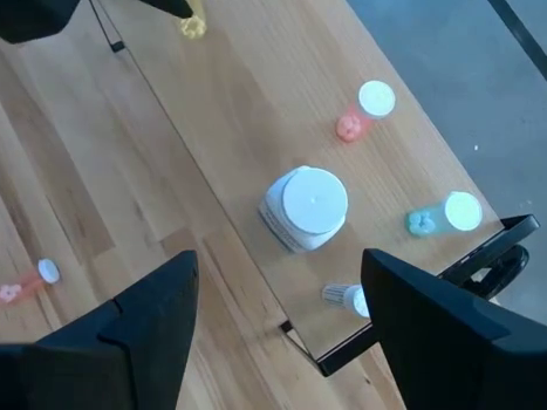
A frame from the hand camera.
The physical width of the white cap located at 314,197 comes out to 38 millimetres.
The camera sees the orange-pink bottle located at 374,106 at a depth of 263 millimetres.
